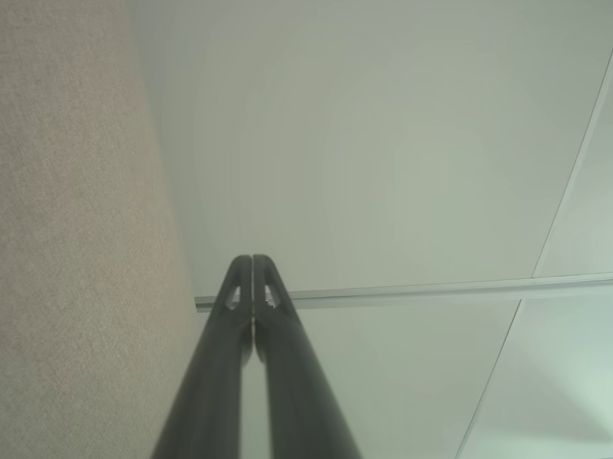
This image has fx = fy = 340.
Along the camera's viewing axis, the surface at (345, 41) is 19.0 inches out.
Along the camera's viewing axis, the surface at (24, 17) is 6.3 inches out.
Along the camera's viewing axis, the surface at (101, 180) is 9.3 inches out.
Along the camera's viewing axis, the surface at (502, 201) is 24.5 inches out.
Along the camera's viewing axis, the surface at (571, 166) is 24.0 inches out.
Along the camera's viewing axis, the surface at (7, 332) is 5.9 inches out.
